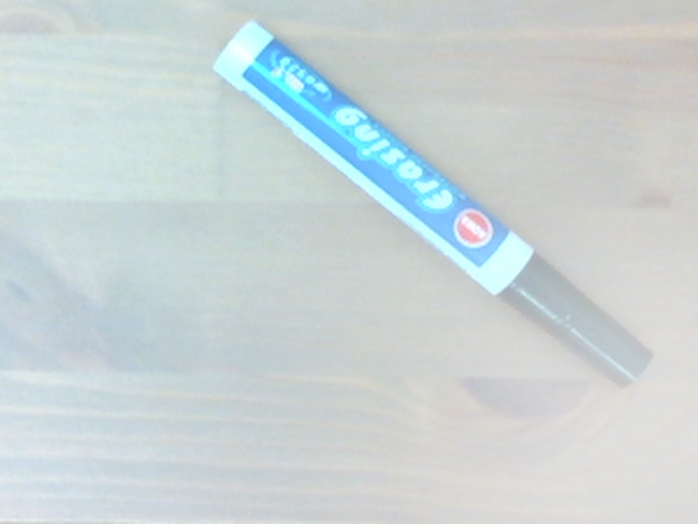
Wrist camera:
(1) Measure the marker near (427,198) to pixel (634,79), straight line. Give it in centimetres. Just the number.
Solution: 6.7
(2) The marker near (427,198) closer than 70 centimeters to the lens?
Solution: yes
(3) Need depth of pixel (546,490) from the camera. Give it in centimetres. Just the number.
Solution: 37.9
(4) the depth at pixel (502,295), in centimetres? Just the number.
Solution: 36.6
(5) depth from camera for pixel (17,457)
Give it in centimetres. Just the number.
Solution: 36.8
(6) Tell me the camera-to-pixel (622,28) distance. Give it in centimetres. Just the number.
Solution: 38.2
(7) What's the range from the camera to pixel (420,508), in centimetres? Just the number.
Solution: 37.6
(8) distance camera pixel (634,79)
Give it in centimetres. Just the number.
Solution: 38.2
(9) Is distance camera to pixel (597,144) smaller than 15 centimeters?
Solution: no
